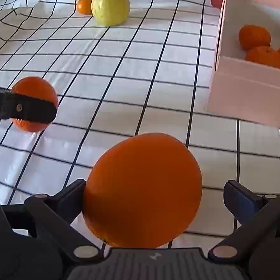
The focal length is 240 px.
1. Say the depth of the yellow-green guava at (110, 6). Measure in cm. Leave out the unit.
29.9
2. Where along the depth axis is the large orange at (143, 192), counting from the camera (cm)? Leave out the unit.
10.2
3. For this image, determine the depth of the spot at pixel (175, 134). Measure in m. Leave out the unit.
0.214
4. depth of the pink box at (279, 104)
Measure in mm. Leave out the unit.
184
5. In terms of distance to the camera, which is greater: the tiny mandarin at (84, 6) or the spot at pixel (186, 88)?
tiny mandarin at (84, 6)
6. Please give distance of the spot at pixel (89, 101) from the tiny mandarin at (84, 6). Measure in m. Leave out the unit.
0.222
